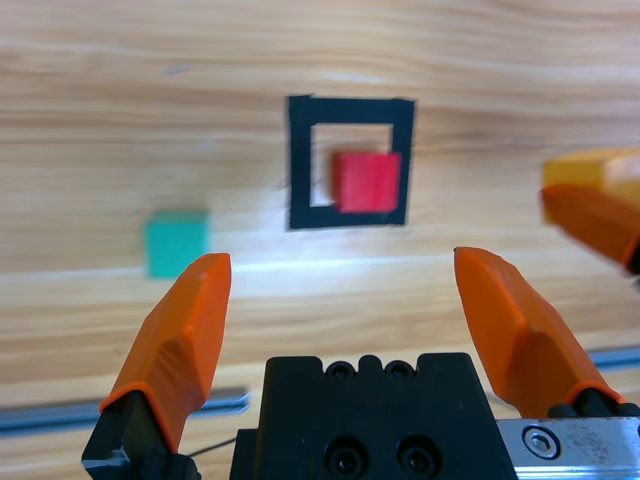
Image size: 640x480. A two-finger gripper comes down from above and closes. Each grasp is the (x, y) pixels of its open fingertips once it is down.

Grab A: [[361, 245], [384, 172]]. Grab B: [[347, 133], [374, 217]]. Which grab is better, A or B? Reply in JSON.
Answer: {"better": "B", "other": "finger_hits_object"}

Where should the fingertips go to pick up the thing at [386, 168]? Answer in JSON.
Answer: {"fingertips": [[311, 165], [398, 196]]}

